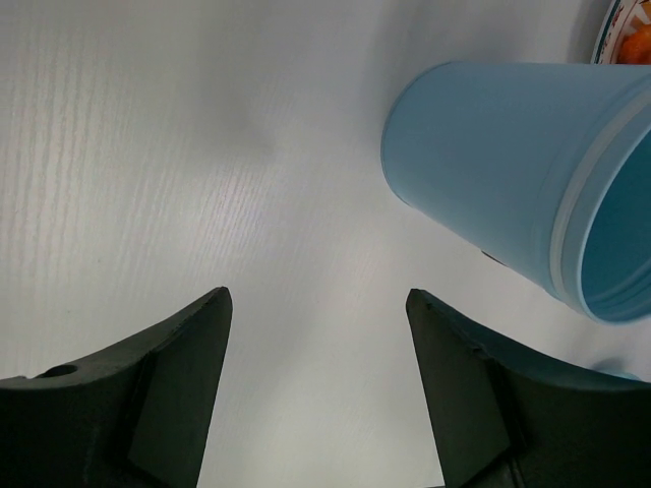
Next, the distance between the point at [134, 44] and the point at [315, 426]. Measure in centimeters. The distance is about 32.5 cm.
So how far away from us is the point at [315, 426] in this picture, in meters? Close to 0.362 m.
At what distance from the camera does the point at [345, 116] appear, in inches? Its depth is about 9.9 in.
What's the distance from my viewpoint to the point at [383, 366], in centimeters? That's 36.0 cm.
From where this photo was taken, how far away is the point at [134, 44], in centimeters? Depth: 19.8 cm.
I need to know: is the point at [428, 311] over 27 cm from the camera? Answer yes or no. No
